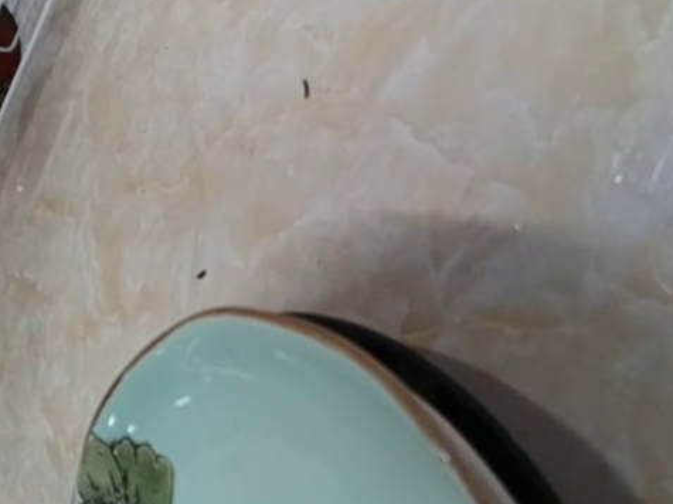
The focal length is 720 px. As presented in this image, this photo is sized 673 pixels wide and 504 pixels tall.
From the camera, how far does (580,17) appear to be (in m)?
0.175

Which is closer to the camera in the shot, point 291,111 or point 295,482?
point 295,482

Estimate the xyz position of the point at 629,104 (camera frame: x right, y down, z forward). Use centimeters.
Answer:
(7.0, -3.5, 16.3)

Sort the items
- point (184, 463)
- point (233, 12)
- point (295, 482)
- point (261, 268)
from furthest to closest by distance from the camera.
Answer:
point (233, 12), point (261, 268), point (184, 463), point (295, 482)

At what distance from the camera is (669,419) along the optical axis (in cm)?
14.7

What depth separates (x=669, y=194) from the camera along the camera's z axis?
0.153 metres

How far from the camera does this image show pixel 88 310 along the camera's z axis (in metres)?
0.344

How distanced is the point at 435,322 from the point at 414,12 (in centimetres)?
9.6

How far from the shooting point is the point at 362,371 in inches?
5.77

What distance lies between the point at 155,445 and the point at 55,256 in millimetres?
203

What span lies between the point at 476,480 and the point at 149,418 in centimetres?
11.4

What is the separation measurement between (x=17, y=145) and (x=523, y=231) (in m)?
0.384

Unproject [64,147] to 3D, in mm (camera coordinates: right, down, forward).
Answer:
(-155, -59, 395)

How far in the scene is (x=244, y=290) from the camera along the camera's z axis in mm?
257

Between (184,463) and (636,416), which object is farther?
(184,463)

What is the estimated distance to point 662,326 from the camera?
0.151 metres

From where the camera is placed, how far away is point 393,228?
21.1cm
